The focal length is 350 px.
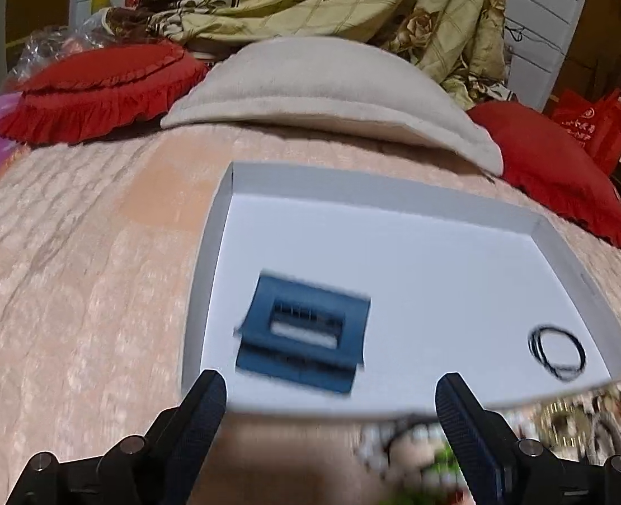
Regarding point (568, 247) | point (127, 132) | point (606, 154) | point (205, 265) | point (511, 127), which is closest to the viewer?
point (205, 265)

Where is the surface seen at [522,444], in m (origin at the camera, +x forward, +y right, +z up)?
(0.063, 0.052, -0.046)

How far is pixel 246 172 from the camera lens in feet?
0.934

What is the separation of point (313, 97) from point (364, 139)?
0.327 ft

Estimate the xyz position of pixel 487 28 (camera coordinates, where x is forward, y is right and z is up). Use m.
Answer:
(0.757, 0.497, 0.680)

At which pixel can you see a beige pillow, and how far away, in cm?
(334, 95), 37.7 cm

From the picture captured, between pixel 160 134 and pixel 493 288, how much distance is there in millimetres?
366

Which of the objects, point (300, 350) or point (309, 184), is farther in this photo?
point (309, 184)

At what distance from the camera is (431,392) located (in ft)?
0.582

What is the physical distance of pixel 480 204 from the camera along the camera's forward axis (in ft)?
1.046

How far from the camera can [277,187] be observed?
0.295 m

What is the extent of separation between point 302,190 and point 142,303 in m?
0.166

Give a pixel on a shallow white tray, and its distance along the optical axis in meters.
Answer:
[390,241], 0.278 meters

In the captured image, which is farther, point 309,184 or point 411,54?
point 411,54

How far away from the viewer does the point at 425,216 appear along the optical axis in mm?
318

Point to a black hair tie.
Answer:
(557, 352)

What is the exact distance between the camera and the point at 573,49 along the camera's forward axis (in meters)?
0.858

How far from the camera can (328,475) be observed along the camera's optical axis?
0.448 feet

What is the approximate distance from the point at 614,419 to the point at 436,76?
96.9cm

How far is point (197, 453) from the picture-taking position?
0.078m
